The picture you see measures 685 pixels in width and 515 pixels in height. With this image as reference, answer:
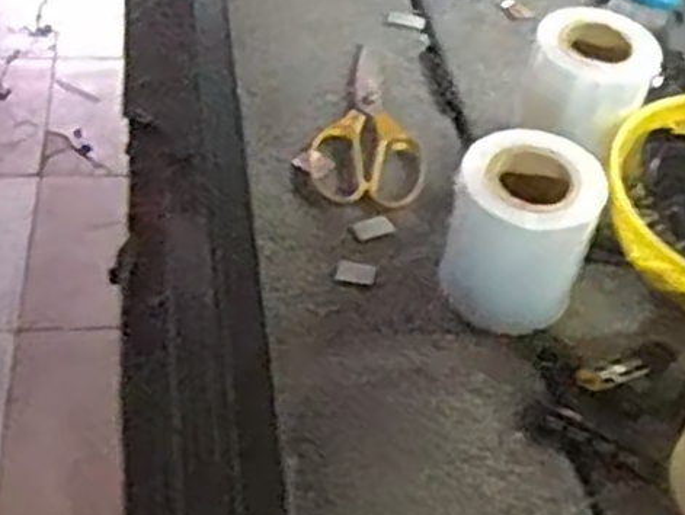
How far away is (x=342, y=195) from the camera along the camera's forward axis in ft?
2.326

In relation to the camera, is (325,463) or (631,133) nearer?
(325,463)

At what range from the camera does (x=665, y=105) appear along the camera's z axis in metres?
0.712

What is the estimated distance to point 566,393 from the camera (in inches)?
24.22

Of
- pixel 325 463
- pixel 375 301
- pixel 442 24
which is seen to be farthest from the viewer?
pixel 442 24

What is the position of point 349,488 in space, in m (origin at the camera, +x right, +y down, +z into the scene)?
(0.004, 0.127, 0.562)

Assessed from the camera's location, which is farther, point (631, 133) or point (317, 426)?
point (631, 133)

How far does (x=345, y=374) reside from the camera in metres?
0.607

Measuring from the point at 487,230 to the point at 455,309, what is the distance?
0.071 m

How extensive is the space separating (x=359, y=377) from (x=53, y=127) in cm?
171.0

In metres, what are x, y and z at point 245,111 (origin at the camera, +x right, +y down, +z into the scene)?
(-0.074, -0.111, 0.753)

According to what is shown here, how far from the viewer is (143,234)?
2.179ft

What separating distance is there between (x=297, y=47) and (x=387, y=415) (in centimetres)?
34.7

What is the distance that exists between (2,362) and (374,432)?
127.1cm

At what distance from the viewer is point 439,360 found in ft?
2.057

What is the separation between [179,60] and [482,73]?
0.810 feet

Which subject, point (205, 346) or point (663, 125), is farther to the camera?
point (663, 125)

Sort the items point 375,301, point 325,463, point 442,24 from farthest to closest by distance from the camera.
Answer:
point 442,24, point 375,301, point 325,463

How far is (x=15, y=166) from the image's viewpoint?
7.185 ft

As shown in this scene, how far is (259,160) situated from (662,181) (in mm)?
287

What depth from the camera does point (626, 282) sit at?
0.687 meters

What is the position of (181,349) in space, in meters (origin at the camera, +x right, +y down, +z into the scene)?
(-0.094, 0.053, 0.585)

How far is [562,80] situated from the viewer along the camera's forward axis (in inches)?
27.05
